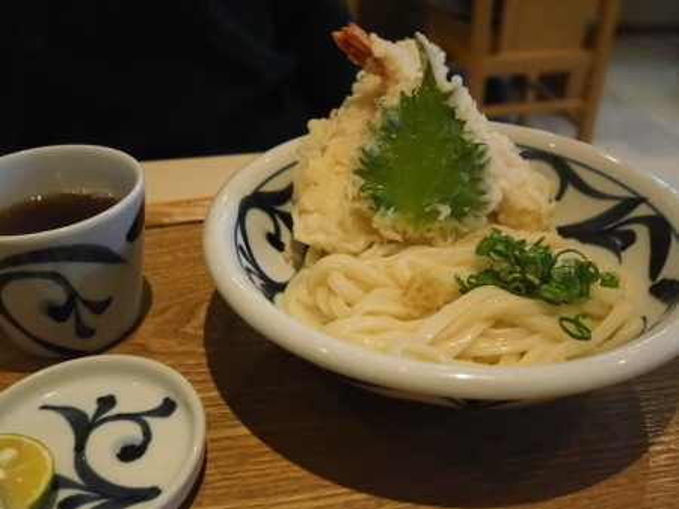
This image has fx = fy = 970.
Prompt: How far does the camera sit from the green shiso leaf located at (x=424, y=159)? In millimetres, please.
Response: approximately 466 millimeters

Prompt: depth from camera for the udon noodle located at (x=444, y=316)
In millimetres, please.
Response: approximately 429 millimeters

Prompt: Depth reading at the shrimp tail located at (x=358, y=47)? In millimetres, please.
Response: approximately 482 millimeters

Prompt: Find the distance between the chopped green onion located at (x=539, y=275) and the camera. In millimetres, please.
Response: approximately 430 millimeters

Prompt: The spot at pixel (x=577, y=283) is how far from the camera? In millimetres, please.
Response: approximately 427 millimeters

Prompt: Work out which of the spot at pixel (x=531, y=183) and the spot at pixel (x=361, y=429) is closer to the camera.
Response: the spot at pixel (x=361, y=429)

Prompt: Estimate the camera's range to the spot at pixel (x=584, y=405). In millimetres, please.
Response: approximately 417 millimeters

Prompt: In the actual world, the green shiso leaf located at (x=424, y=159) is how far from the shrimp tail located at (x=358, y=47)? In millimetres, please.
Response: approximately 67 millimeters

